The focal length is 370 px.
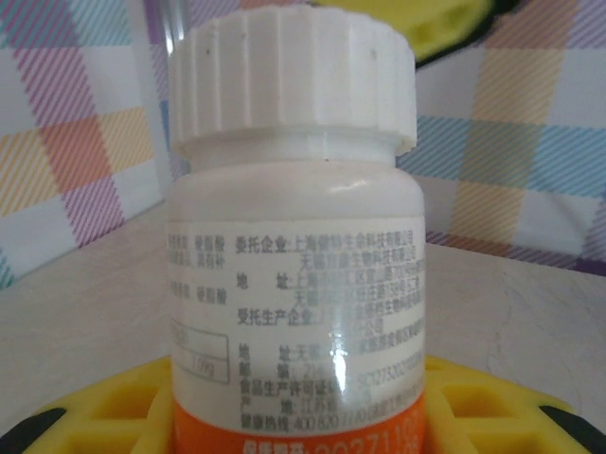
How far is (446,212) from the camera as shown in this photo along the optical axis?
0.568 metres

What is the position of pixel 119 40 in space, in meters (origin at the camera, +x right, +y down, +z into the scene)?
(-0.262, -0.277, 0.542)

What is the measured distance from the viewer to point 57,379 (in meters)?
0.320

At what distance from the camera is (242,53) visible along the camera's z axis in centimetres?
5.2

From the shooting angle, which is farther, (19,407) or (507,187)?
(507,187)

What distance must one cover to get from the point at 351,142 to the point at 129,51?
0.625m

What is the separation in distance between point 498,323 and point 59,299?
1.575 feet

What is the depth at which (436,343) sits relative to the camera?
1.166 ft

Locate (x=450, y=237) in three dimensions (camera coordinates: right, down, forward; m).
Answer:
(0.239, 0.015, 0.581)

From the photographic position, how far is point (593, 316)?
1.271 ft

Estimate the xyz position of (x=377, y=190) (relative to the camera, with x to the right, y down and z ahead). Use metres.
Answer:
(0.011, -0.005, 0.054)

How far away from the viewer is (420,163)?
1.819ft

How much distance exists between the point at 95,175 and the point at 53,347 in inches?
10.72

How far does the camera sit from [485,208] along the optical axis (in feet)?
1.779

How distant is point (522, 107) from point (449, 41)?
432mm

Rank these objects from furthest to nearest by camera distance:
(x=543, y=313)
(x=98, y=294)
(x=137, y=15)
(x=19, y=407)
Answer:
(x=137, y=15) > (x=98, y=294) > (x=543, y=313) > (x=19, y=407)

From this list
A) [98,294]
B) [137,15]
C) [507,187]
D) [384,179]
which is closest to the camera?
[384,179]

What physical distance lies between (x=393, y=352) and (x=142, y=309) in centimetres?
40.0

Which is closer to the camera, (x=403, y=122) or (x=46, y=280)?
(x=403, y=122)

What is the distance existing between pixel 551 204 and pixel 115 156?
634 millimetres

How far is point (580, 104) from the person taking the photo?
44.7cm

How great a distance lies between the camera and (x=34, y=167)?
45.7cm

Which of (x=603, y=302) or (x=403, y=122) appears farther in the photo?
(x=603, y=302)
